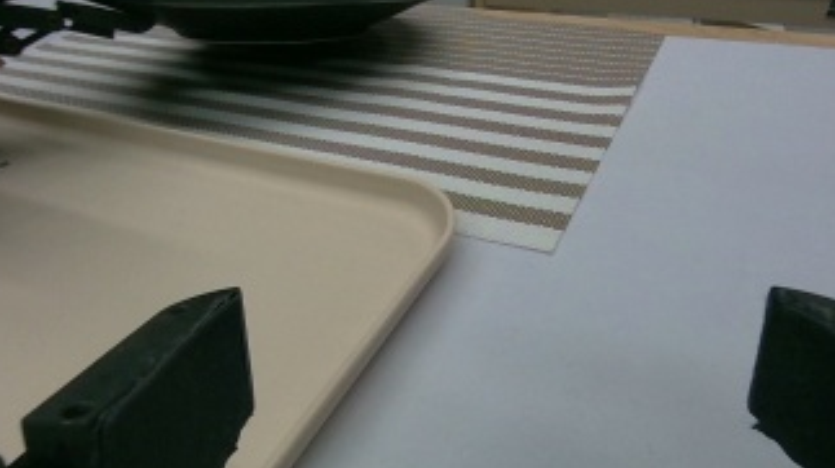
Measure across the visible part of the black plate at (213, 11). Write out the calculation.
Real size ~ 14.5 cm
Edges: (156, 12), (394, 12)
Apparent size = 394 - 156 = 238 px
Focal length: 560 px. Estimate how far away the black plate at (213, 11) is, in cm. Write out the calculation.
Distance = focal length * real size / apparent size = 560 * 14.5 / 238 = 34.1 cm
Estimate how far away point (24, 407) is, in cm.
16.6
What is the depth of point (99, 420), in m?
0.057
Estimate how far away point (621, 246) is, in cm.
21.0
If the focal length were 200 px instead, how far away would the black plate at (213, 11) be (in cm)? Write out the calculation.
Distance = focal length * real size / apparent size = 200 * 14.5 / 238 = 12.2 cm
